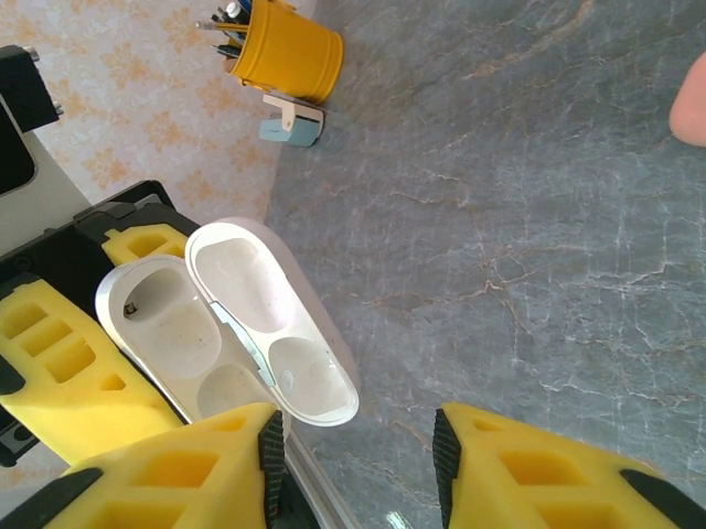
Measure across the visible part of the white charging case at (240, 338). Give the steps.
Actual size: about 4.3 cm
Edge pixels: (159, 387), (316, 294)
Size in pixels = sqrt((316 - 159)^2 + (387 - 294)^2) = 182 px
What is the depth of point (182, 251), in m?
0.136
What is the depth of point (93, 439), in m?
0.101
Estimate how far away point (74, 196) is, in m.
0.163
